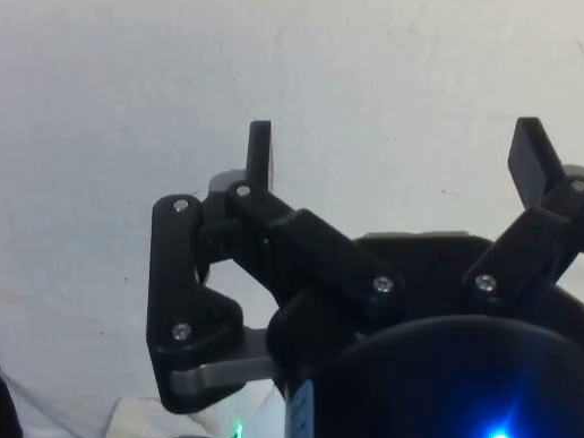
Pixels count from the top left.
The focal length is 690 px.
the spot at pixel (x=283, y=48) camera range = 21 inches.
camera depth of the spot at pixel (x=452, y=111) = 22 inches.
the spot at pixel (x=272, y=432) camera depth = 32 inches.
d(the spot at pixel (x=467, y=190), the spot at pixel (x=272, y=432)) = 15 inches.
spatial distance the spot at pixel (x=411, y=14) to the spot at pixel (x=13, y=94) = 13 inches.
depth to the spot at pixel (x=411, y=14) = 20 inches.
